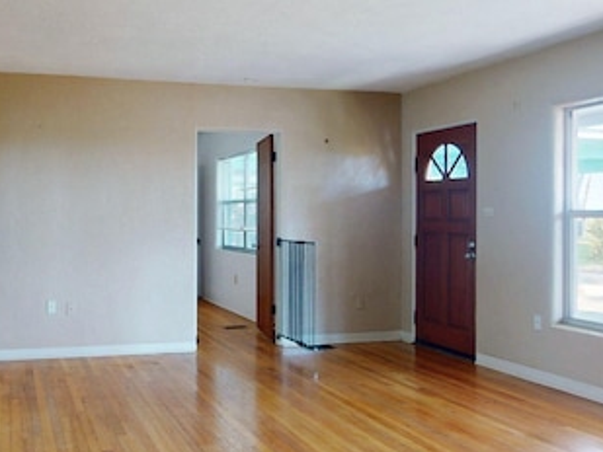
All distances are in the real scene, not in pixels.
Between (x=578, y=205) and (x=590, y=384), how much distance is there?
1278mm

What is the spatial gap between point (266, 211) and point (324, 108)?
47.8 inches

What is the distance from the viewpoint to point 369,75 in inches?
232

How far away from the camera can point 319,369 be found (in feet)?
17.9

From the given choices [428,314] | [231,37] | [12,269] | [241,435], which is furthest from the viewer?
[428,314]

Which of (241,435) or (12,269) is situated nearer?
(241,435)

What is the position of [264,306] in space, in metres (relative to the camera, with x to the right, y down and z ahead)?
(-0.43, 0.86, 6.91)

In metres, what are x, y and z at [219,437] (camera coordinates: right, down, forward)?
(-0.48, 1.21, 3.65)

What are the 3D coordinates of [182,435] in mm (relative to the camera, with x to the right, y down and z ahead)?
(-697, 1205, 3643)

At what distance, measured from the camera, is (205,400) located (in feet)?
14.4

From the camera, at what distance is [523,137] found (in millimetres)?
5409

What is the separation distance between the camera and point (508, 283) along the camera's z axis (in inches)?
221

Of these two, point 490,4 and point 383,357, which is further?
point 383,357

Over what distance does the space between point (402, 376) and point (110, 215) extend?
283 cm

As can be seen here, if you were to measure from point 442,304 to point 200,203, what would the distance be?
15.3 ft

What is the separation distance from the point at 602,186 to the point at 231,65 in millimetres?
2894

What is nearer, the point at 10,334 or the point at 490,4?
the point at 490,4

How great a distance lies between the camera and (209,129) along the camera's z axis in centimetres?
606

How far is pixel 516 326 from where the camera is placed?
5.52 m

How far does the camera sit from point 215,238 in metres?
9.40

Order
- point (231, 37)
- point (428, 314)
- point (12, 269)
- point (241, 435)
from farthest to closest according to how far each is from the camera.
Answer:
point (428, 314) > point (12, 269) > point (231, 37) > point (241, 435)

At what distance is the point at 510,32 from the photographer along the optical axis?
182 inches

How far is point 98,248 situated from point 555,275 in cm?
371
